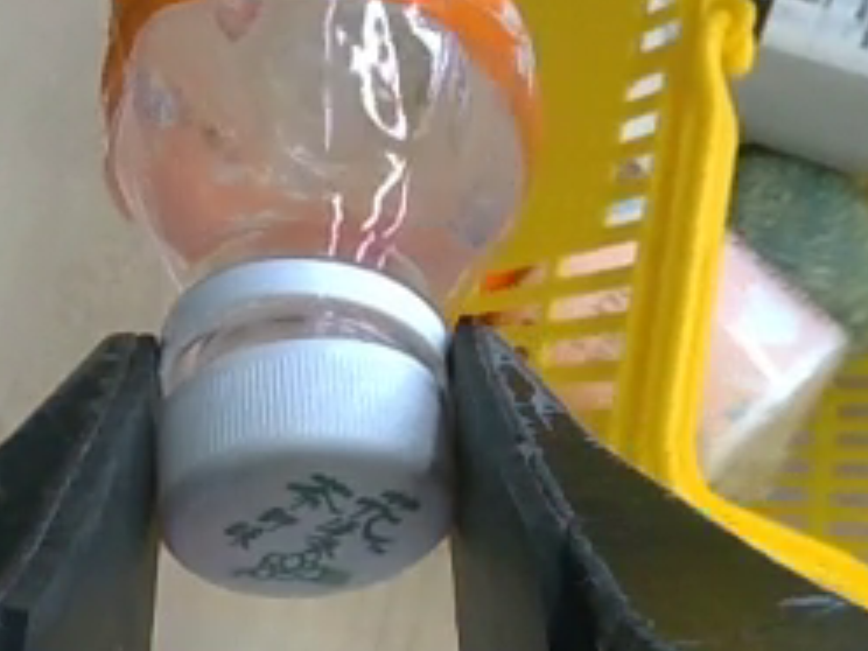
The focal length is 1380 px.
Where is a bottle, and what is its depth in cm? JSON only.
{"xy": [316, 64], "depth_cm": 15.0}
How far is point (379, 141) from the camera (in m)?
0.15
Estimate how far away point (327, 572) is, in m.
0.14
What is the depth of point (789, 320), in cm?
54.2
